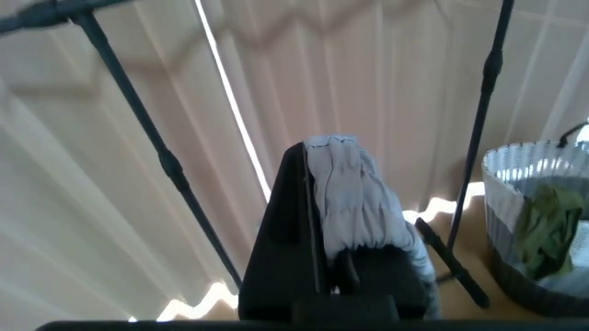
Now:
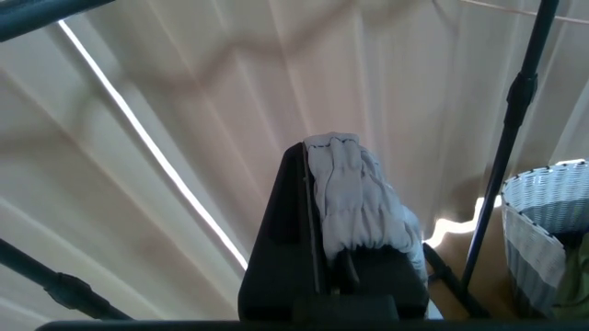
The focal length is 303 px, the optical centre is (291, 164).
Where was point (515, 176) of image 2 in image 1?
[495, 150]
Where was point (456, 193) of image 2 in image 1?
[450, 172]
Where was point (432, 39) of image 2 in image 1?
[433, 31]
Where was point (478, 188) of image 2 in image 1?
hidden
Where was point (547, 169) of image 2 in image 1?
[520, 145]
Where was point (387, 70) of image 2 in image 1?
[398, 53]
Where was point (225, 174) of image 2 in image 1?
[269, 119]
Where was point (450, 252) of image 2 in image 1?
[440, 225]
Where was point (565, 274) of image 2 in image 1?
[522, 213]
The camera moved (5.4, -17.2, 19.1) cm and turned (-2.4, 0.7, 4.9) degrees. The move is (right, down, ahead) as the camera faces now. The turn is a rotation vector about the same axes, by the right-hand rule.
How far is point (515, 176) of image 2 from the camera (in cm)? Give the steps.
Same point in image 1: (495, 150)
Lens distortion: small
Without the rotation = (495, 150) rotated by (2.4, -0.7, -4.9) degrees = (488, 120)
Disparity in y = 120 - 176 = -56 px
Pixels from centre = 120 - 164 = -44 px
Depth = (focal length * move down - pixels from centre * move ahead) / disparity = (303 * (-17.2) - (-44) * 19.1) / (-56) = (-5211.6 - (-840.4)) / (-56) = -4371.2 / (-56) = 78.1 cm
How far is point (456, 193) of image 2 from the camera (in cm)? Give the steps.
Same point in image 1: (450, 172)
Lens distortion: small
Without the rotation = (450, 172) rotated by (2.4, -0.7, -4.9) degrees = (445, 146)
Disparity in y = 146 - 193 = -47 px
Pixels from centre = 146 - 164 = -18 px
Depth = (focal length * move down - pixels from centre * move ahead) / disparity = (303 * (-17.2) - (-18) * 19.1) / (-47) = (-5211.6 - (-343.8)) / (-47) = -4867.8 / (-47) = 103.6 cm
